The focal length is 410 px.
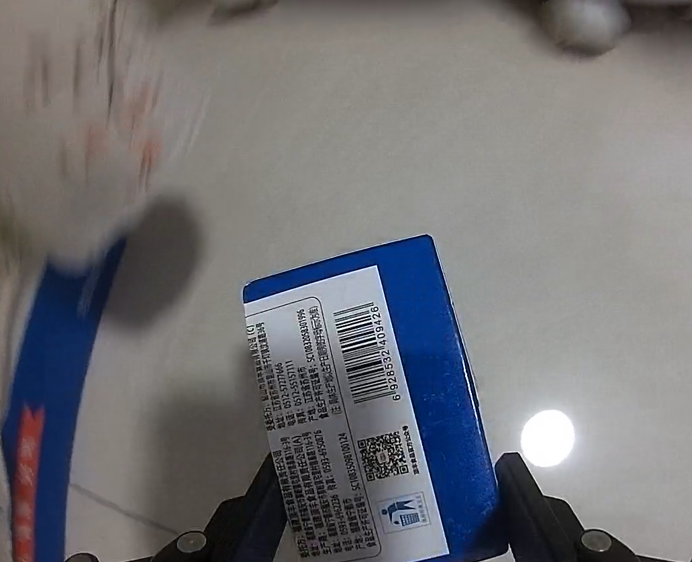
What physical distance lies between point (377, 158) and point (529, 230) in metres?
0.112

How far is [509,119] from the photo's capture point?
0.278 m

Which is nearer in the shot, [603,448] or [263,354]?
[263,354]

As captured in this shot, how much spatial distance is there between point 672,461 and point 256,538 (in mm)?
246

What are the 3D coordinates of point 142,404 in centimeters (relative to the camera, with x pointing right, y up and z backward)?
(-13.4, -7.3, -23.5)

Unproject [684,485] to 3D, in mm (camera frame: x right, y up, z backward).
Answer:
(210, -118, -167)

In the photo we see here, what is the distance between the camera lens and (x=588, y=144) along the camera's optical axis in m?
0.263

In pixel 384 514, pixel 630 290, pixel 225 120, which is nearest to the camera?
pixel 384 514

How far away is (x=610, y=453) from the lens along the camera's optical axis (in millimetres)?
185

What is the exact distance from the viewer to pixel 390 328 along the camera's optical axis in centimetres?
10.0

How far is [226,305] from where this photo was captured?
0.251 metres

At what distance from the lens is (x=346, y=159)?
0.917 feet

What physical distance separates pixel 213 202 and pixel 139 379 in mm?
131

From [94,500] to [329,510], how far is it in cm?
23.0

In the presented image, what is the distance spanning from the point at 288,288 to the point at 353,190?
0.174 metres

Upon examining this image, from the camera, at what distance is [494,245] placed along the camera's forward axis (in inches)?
9.49

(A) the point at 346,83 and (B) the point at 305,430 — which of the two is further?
(A) the point at 346,83

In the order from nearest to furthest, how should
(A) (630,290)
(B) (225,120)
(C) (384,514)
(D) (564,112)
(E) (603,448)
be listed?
(C) (384,514) < (E) (603,448) < (A) (630,290) < (D) (564,112) < (B) (225,120)

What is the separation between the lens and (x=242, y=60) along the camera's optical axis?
0.337 meters

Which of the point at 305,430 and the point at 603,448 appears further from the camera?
the point at 603,448

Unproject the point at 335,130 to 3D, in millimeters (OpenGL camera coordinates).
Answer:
(-10, 112, -291)

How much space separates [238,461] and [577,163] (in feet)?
0.984

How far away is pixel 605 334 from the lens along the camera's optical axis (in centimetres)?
21.1
